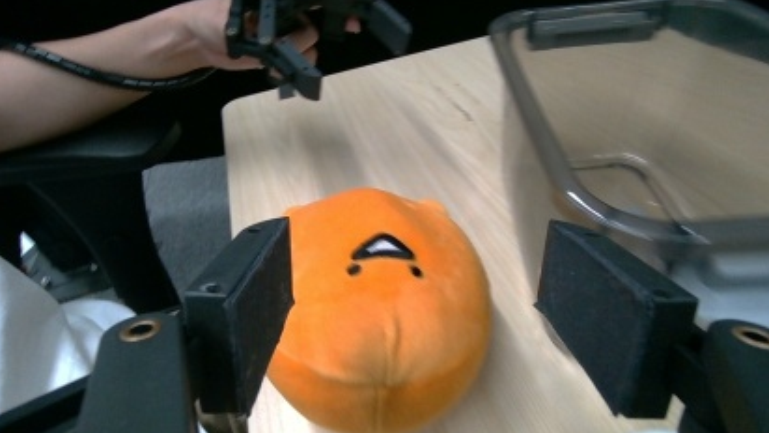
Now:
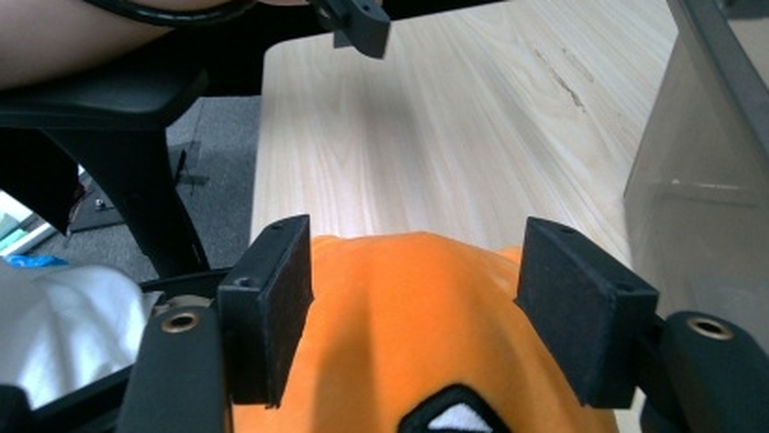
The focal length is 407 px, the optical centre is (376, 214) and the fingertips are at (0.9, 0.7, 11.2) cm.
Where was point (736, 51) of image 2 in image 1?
[521, 79]
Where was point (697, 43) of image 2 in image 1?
[504, 75]
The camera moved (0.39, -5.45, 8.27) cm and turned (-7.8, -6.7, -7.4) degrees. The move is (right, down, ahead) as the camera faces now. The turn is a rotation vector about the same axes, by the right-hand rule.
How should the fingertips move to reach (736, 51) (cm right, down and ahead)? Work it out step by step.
Same point in image 1: (521, 79)
Lens distortion: small
Without the rotation = (521, 79) rotated by (7.8, 6.7, 7.4) degrees = (610, 31)
Shift in x = 610 - 736 = -126 px
Pixels from centre = 610 - 376 = 234 px
Depth = (focal length · move right - pixels from centre · move ahead) / shift = (407 · 0.39 - 234 · 8.27) / (-126) = (158.73 - 1935.18) / (-126) = -1776.45 / (-126) = 14.1 cm
Right of the camera = (x - centre x) · depth / focal length = (736 - 376) · 14.1 / 407 = 12.5 cm
Down from the camera = (y - centre y) · depth / focal length = (51 - 214) · 14.1 / 407 = -5.6 cm
From the fingertips = (right, down, depth) - fingertips = (12.5, -5.6, 14.1) - (0.9, 0.7, 11.2) = (11.6, -6.3, 2.9) cm
Between the fingers? no
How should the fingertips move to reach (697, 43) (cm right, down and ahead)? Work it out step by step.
Same point in image 1: (504, 75)
Lens distortion: small
Without the rotation = (504, 75) rotated by (7.8, 6.7, 7.4) degrees = (591, 24)
Shift in x = 591 - 697 = -106 px
Pixels from centre = 591 - 376 = 215 px
Depth = (focal length · move right - pixels from centre · move ahead) / shift = (407 · 0.39 - 215 · 8.27) / (-106) = (158.73 - 1778.05) / (-106) = -1619.32 / (-106) = 15.3 cm
Right of the camera ≈ 12.2 cm
Down from the camera ≈ -6.5 cm
From the fingertips = (right, down, depth) - fingertips = (12.2, -6.5, 15.3) - (0.9, 0.7, 11.2) = (11.3, -7.2, 4.1) cm
Between the fingers? no
